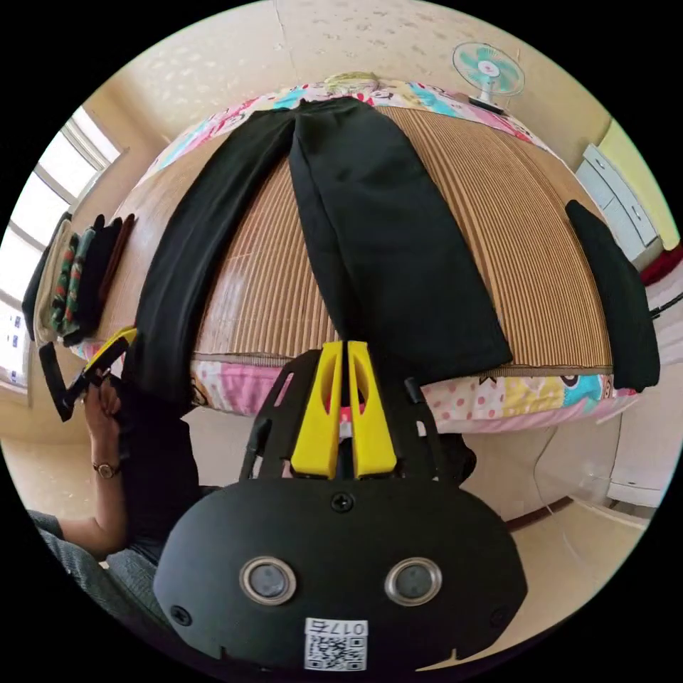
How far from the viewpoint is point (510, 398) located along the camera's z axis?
0.618 feet

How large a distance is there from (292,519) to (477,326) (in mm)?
241

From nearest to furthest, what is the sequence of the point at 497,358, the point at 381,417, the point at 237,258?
the point at 381,417, the point at 497,358, the point at 237,258

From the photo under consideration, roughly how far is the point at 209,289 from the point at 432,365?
0.33 metres

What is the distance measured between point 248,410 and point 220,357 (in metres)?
0.08

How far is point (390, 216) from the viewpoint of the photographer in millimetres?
228

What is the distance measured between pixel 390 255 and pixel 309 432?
218 mm

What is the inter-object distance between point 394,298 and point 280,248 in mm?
177

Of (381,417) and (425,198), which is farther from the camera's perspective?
(425,198)

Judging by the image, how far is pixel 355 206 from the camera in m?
0.24

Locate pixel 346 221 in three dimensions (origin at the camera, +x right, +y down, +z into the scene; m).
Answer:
(0.006, -0.166, 0.232)

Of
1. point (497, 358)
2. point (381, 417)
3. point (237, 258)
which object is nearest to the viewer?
point (381, 417)

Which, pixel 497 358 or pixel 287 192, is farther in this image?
pixel 287 192

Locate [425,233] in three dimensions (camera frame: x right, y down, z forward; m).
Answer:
(0.109, -0.149, 0.220)

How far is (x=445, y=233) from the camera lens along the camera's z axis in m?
0.22

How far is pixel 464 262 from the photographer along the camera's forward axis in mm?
211

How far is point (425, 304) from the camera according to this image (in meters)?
0.21

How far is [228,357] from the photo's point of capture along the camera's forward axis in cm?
23.4

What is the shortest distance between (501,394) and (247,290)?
356 millimetres

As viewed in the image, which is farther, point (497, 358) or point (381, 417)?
point (497, 358)

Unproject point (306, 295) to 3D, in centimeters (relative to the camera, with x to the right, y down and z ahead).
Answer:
(-4.4, -6.5, 23.9)

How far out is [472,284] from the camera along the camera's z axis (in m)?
0.21

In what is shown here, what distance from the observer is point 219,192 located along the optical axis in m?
0.31
